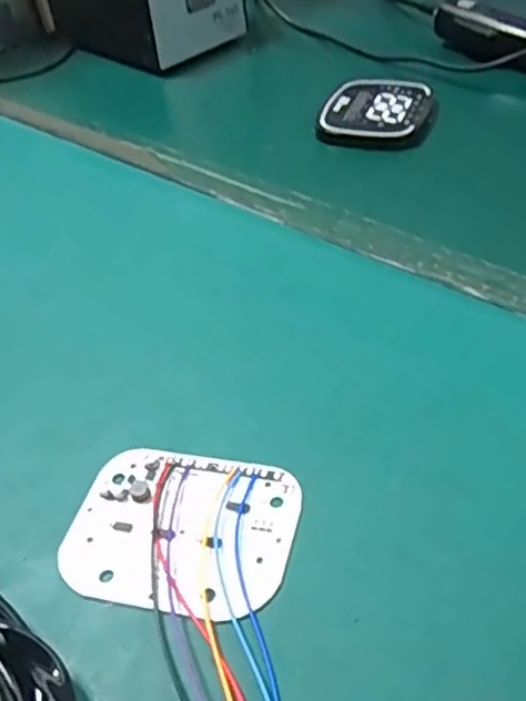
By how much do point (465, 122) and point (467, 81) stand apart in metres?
0.075

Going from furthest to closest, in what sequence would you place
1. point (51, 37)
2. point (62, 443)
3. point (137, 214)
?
point (51, 37) > point (137, 214) > point (62, 443)

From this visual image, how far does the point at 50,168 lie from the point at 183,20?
22.8 cm

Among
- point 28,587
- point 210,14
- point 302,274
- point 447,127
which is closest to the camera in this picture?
point 28,587

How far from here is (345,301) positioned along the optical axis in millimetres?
432

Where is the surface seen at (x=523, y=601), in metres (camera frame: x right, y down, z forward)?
(0.107, 0.103, 0.277)

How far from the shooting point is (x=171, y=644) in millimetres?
274

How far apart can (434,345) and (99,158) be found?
0.362 meters

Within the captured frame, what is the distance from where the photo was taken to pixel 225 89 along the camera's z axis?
78.0 centimetres

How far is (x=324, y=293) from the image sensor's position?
0.441 meters

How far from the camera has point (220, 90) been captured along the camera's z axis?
0.778 m

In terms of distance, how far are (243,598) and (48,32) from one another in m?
0.780

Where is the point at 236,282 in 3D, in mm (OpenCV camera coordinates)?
(-17, -44, 466)

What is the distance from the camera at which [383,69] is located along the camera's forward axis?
0.705 meters

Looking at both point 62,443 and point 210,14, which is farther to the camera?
point 210,14

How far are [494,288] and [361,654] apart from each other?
0.253m

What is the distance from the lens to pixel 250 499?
0.326m

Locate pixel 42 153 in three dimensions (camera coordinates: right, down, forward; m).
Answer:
(-0.193, -0.170, 0.638)

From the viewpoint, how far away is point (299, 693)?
25.4cm

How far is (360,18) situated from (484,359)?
0.600 meters

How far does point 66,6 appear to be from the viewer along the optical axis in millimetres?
804

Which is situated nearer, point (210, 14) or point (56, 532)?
point (56, 532)

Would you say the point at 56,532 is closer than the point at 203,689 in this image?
No
